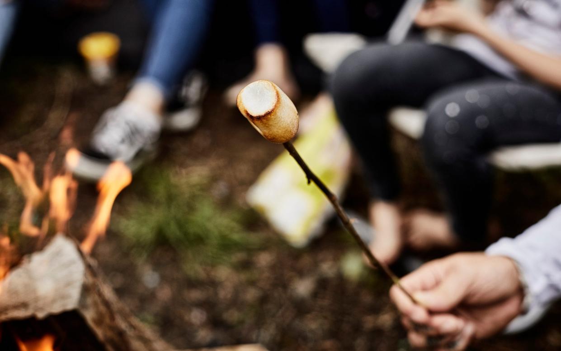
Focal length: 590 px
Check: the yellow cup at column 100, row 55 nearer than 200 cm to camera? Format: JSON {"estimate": true}
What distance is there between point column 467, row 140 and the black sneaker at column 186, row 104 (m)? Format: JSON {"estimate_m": 0.671}
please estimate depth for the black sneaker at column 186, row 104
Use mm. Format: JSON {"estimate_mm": 1322}
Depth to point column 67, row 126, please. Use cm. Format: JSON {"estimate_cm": 135.8}
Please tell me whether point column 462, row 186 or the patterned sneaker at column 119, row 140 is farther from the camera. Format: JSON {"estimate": "patterned sneaker at column 119, row 140"}
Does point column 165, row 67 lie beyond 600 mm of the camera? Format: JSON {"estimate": true}
